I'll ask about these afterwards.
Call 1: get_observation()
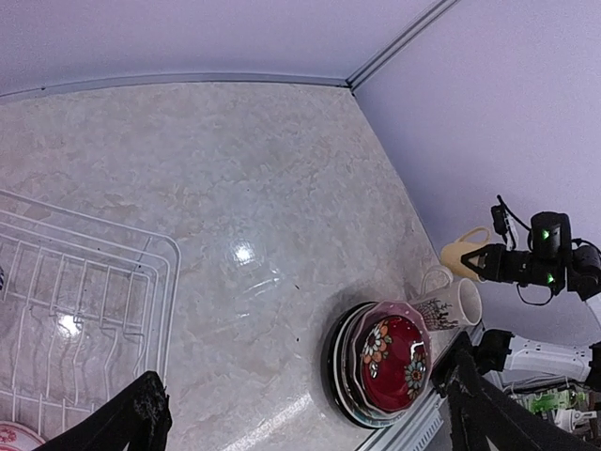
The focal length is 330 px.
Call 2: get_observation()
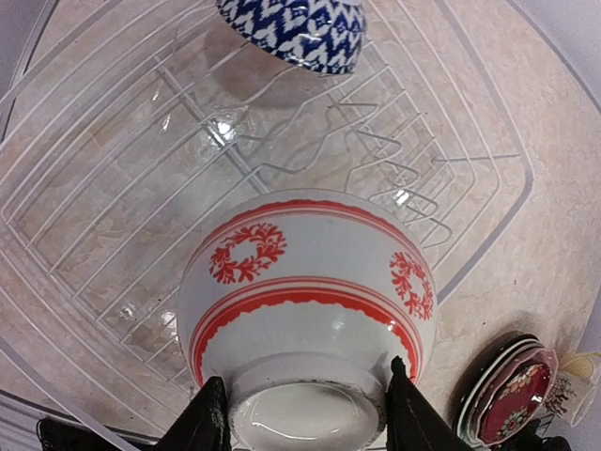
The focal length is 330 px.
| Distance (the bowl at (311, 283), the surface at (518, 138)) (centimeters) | 45.0 |
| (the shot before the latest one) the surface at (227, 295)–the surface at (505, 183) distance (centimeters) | 67.5 |
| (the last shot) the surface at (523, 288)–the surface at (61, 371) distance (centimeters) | 63.5 |
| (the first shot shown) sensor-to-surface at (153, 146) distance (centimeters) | 45.9 |
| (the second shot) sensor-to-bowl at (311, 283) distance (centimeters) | 9.5 |
